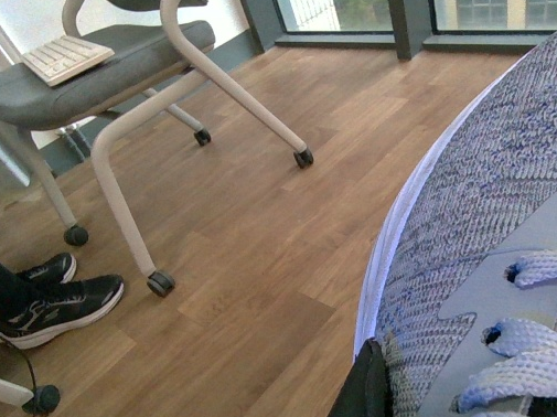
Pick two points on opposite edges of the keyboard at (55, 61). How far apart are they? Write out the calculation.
Physical size ~ 13.1 cm
Opposite edges: (34, 72), (95, 43)
Size in the image = sqrt((95 - 34)**2 + (72 - 43)**2) = 68 px
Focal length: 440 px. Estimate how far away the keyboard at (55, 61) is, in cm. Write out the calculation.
Depth = focal length * physical size / size in the image = 440 * 13.1 / 68 = 84.8 cm
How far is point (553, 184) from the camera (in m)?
0.092
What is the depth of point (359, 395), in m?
0.074
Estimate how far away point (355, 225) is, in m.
1.031
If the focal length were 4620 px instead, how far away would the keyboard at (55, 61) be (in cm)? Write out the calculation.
Depth = focal length * physical size / size in the image = 4620 * 13.1 / 68 = 890.0 cm
